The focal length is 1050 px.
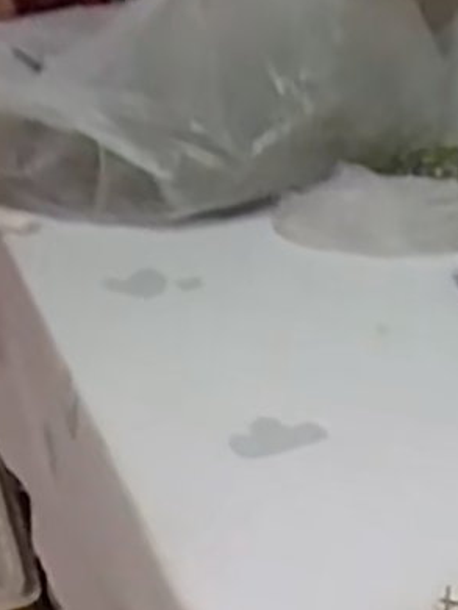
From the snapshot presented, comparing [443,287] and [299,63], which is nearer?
[443,287]

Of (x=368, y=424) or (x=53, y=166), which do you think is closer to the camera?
(x=368, y=424)

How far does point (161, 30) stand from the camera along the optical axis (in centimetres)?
92.9

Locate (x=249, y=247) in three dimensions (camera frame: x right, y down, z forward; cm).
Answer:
(1.6, -4.3, 82.6)

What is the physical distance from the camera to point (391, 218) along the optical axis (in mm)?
803

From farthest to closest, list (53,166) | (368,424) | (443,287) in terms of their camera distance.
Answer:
(53,166) → (443,287) → (368,424)

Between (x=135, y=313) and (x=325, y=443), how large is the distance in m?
0.214

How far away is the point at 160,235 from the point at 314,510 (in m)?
0.340

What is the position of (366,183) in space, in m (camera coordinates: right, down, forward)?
(0.103, -0.090, 0.808)

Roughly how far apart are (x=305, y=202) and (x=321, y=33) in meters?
0.125

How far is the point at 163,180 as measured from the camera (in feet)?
2.730

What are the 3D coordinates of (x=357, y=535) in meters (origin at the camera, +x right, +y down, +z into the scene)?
(0.068, 0.121, 0.543)

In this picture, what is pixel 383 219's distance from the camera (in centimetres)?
80.7

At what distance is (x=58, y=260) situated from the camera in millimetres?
810

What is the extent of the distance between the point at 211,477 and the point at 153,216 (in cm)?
32.2

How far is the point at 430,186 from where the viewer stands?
2.589 feet

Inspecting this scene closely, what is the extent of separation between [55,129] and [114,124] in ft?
0.160

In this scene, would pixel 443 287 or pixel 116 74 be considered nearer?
pixel 443 287

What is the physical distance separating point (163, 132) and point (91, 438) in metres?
0.292

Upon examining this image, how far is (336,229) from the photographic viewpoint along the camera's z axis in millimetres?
824

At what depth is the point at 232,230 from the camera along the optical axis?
84.1cm

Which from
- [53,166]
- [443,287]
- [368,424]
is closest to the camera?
[368,424]

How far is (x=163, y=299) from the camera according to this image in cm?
75.6
